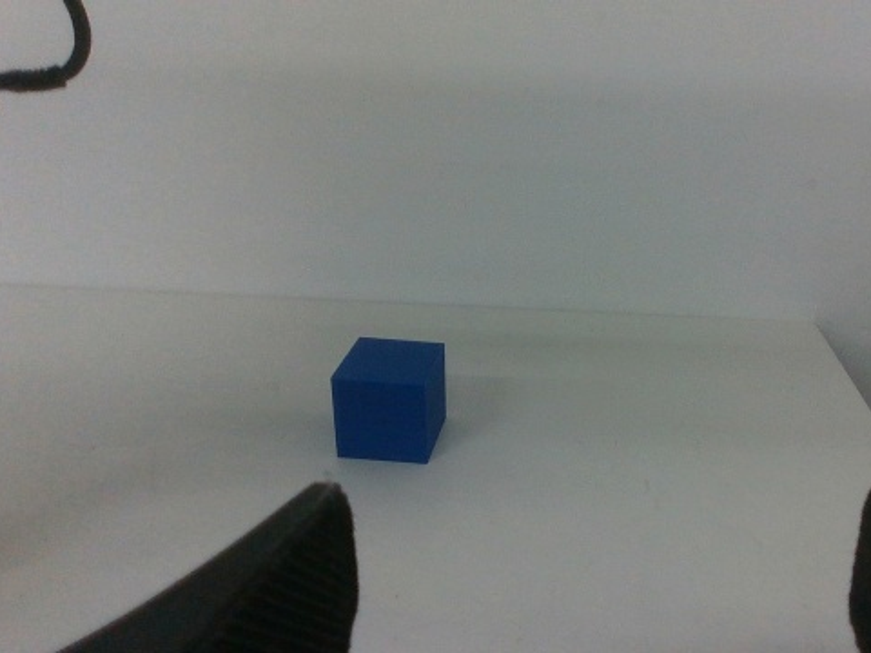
tool tip to the blue cube at (391,370)	33.6 centimeters
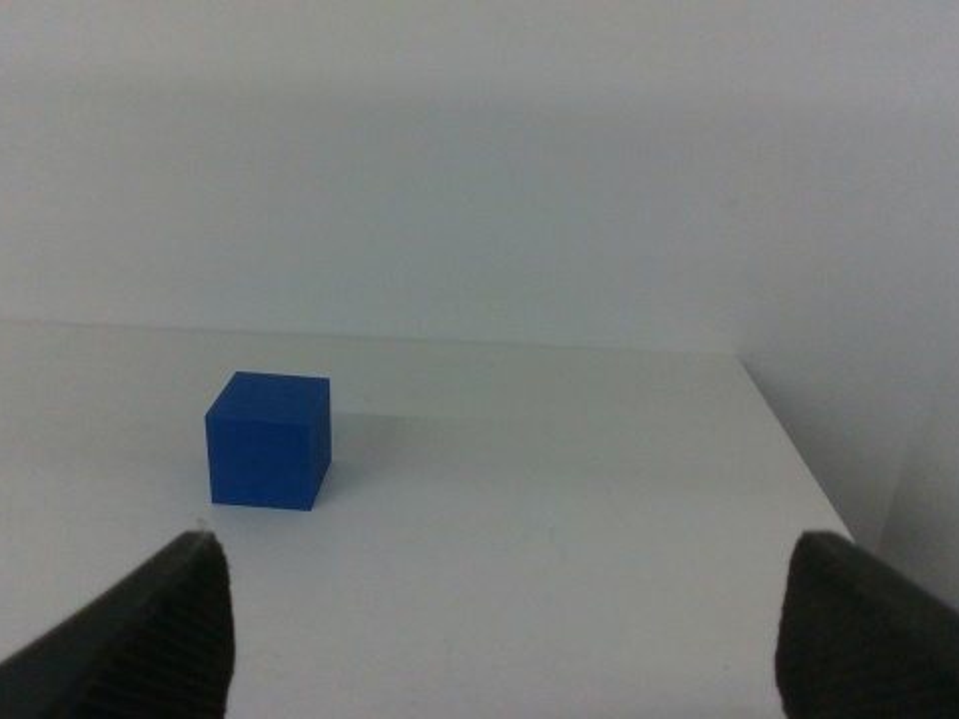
tool tip to the blue cube at (270,410)	33.7 centimeters
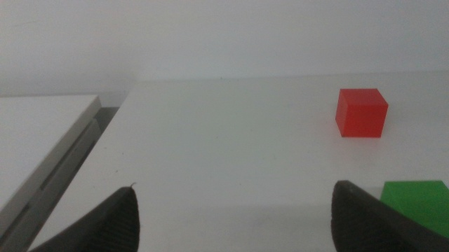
tool tip to the red cube at (362,107)	34.2 centimeters
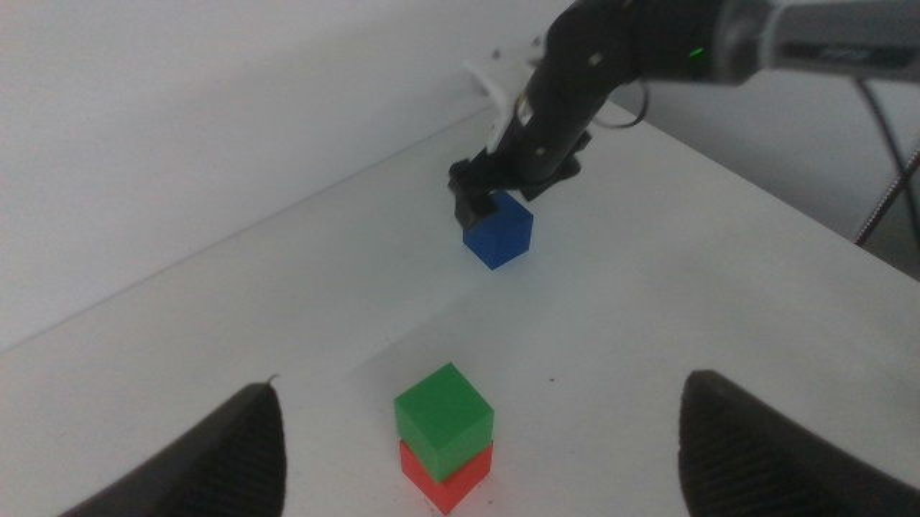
tool tip to the red cube at (446,494)	38.1 centimeters
